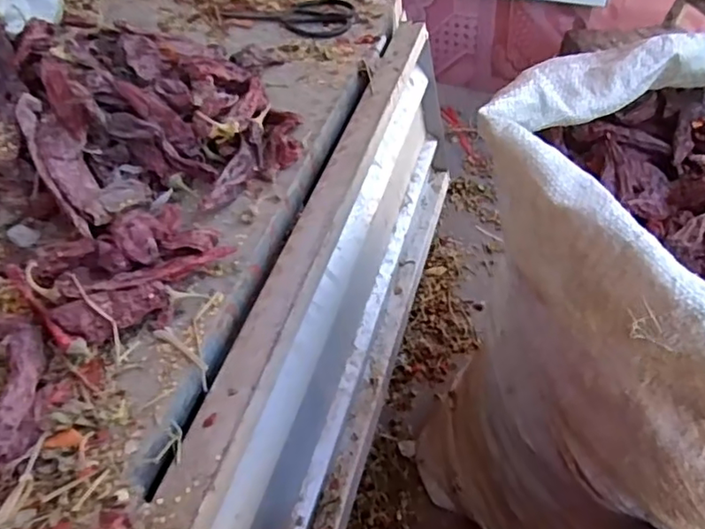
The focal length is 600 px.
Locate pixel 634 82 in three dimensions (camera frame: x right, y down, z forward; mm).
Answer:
(215, -139, 431)

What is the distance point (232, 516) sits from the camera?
479mm

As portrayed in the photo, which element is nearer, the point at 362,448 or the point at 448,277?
the point at 362,448

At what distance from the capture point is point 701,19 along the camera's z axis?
1.21 m

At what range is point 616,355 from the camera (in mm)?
394

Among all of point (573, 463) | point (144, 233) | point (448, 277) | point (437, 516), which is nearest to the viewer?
point (144, 233)

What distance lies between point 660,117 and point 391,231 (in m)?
0.38

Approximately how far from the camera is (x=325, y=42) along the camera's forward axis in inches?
31.51

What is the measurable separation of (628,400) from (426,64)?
616 mm

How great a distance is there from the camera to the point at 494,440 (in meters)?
0.79

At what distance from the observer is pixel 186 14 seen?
0.89 metres

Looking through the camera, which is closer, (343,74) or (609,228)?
(609,228)

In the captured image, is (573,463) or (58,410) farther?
(573,463)

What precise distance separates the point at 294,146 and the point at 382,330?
302mm

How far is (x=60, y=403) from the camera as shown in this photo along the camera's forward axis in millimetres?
450

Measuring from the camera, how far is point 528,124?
416mm

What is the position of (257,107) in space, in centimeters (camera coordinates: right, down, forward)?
(-9.5, -16.3, 64.0)

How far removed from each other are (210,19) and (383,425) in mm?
695

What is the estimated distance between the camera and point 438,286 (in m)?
1.25

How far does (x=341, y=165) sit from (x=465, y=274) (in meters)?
0.68

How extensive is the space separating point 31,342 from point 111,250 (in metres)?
0.09

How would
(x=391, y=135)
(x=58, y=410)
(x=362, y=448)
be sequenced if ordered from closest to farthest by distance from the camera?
(x=58, y=410)
(x=362, y=448)
(x=391, y=135)

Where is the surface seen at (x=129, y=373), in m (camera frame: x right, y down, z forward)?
(-0.167, 0.083, 0.484)
